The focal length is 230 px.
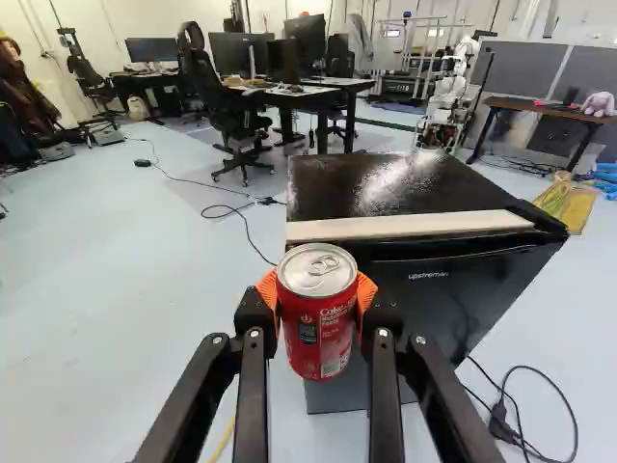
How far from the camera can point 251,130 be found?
6.674ft

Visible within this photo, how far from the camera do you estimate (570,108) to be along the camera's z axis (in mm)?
2182

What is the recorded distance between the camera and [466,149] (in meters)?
3.101

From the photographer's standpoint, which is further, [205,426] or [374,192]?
[374,192]

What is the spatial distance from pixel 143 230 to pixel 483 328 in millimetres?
2074

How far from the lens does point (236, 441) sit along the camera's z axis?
80 millimetres

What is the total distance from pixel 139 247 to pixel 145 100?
442.9 centimetres

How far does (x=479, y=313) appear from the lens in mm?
488

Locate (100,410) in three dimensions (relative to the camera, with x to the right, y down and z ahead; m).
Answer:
(-0.814, 0.644, 0.832)

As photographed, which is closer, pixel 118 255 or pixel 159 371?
pixel 159 371

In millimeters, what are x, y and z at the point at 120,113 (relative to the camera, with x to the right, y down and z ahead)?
(-4092, -2629, 4725)

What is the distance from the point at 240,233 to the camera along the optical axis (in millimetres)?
1671

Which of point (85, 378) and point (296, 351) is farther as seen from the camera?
point (85, 378)

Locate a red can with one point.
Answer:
(318,314)

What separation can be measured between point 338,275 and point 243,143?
2383 mm

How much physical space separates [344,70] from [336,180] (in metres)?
2.770

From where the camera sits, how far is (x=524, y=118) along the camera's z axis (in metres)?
2.662

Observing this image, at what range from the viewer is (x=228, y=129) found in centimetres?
204.6
